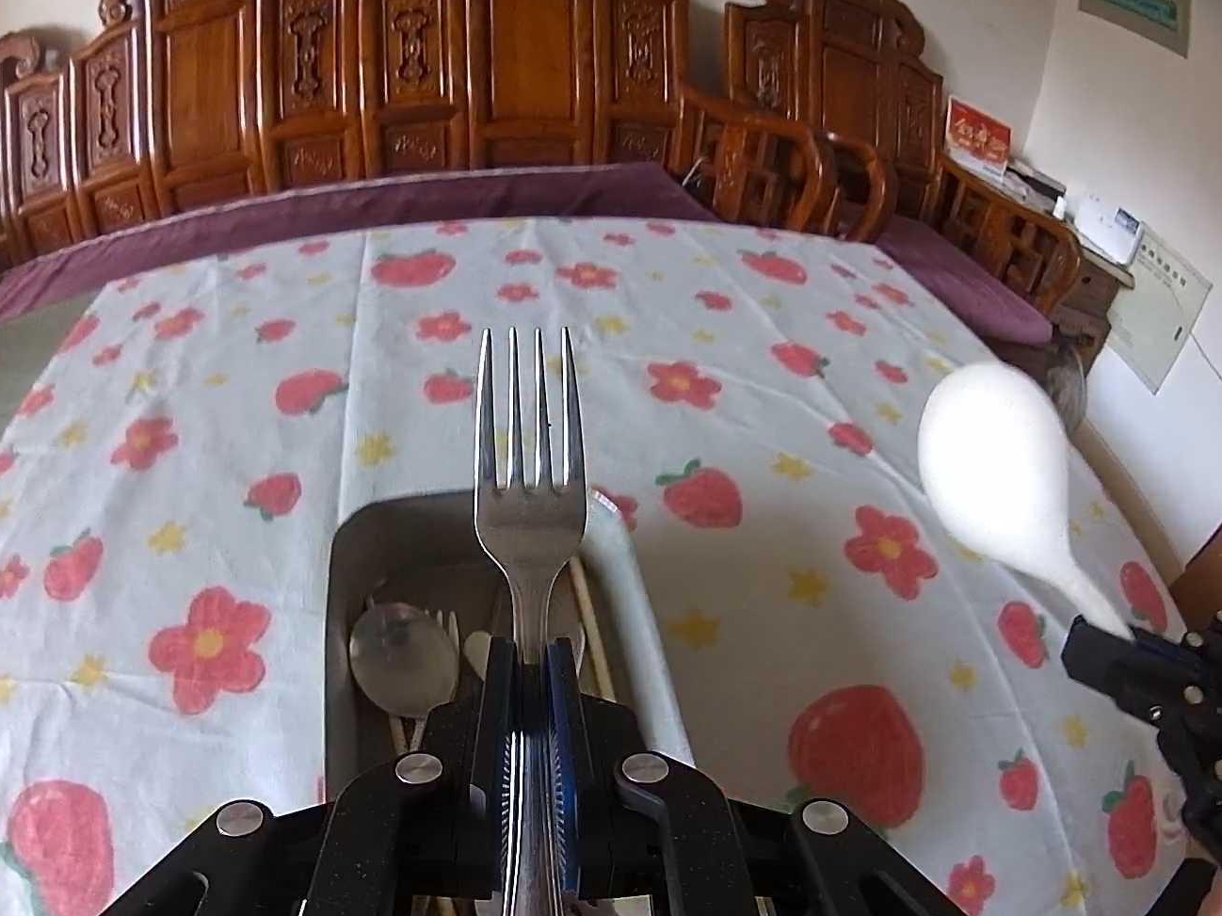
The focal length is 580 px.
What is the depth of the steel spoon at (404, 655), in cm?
24.5
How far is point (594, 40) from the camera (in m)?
0.919
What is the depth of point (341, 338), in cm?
42.2
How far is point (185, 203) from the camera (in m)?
0.977
